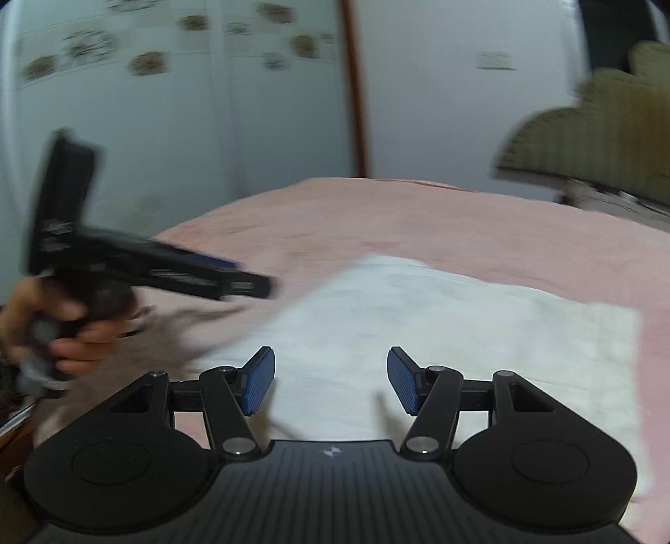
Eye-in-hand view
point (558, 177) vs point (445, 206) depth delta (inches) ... 19
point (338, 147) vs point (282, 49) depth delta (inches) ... 18
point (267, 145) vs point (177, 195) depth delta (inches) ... 10
